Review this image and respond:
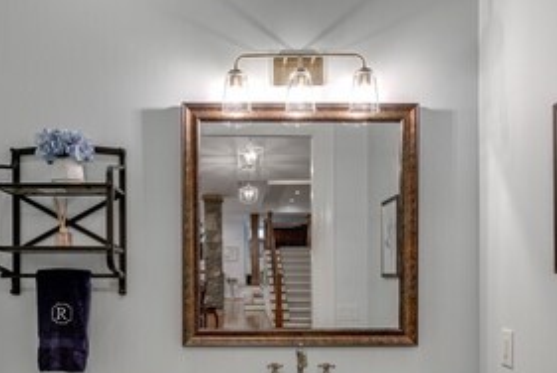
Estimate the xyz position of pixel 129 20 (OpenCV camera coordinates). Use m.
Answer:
(-0.59, -0.64, 2.59)

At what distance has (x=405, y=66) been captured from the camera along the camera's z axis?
2629 mm

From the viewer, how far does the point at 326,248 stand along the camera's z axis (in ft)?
8.25

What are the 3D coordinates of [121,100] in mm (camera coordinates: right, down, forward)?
(-625, -332, 2548)

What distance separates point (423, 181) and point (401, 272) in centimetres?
37

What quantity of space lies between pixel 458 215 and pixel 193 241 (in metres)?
1.06

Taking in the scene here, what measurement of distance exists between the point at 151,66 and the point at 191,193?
531mm

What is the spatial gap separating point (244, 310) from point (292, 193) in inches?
19.7

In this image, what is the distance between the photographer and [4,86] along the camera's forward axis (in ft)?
8.29

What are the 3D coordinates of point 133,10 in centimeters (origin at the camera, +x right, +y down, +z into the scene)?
(-58, -68, 260)

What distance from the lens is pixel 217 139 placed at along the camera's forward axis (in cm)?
254

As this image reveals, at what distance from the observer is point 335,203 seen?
2535 millimetres

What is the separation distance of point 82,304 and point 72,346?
158mm

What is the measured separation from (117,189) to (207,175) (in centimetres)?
35

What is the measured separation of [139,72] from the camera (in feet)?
8.42

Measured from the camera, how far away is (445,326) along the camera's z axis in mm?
2498

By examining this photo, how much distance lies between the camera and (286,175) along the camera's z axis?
2.54 meters

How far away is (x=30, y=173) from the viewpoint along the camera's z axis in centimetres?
249
